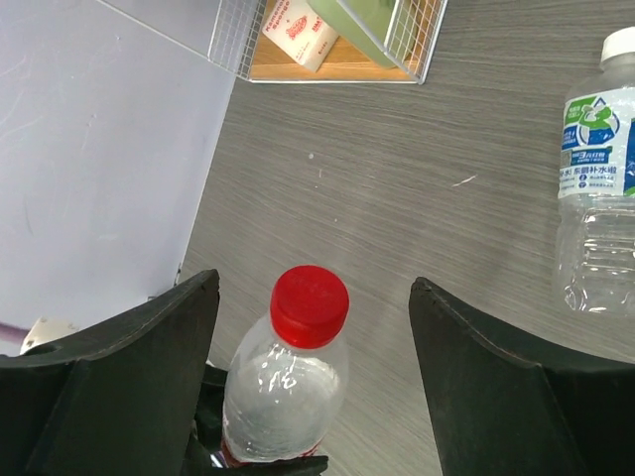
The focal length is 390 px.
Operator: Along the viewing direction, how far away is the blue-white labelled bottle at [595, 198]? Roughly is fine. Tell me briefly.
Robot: 253 millimetres, roughly.
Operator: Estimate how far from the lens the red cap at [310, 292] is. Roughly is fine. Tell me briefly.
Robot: Approximately 158 millimetres.
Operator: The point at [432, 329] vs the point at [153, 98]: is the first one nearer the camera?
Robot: yep
